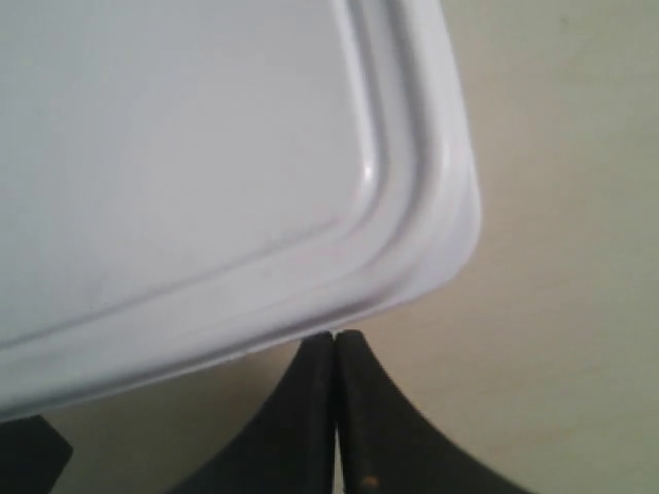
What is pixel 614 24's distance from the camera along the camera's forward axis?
134mm

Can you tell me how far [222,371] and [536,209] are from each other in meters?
0.109

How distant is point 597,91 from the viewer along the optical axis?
13.3 cm

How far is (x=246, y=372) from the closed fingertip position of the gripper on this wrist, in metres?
0.053

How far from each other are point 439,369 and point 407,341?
0.012m

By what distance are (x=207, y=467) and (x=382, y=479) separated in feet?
0.075

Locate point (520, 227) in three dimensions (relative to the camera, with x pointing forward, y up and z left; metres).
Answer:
(0.137, 0.000, -0.052)

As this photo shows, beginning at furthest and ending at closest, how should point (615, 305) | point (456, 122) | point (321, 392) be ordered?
point (456, 122)
point (615, 305)
point (321, 392)

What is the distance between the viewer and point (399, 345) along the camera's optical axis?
147mm

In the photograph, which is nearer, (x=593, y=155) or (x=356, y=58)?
(x=593, y=155)

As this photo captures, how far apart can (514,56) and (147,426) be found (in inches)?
6.64

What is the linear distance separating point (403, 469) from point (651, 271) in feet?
0.303

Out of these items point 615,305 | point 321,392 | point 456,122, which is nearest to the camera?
point 321,392

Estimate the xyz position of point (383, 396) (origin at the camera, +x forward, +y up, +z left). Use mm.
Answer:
(86, -29, -9)

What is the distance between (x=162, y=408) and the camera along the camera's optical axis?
0.177m

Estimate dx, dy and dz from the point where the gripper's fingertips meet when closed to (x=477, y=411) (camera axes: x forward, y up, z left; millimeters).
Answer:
(16, -15, -38)

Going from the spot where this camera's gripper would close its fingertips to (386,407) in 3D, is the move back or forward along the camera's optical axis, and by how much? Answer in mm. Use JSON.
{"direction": "back", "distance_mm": 37}

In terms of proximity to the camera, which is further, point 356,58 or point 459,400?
point 356,58

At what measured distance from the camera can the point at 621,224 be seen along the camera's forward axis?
0.419 feet

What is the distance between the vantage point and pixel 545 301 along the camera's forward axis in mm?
132

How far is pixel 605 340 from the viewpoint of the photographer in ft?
0.413

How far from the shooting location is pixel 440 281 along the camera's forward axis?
0.144 meters

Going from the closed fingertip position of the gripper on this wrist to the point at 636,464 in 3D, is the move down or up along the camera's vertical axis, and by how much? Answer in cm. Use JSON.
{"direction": "down", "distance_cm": 2.2}

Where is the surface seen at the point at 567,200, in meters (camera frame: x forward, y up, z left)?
(0.133, 0.007, -0.062)

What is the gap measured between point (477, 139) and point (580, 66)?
31 millimetres

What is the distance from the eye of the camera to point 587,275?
0.129 meters
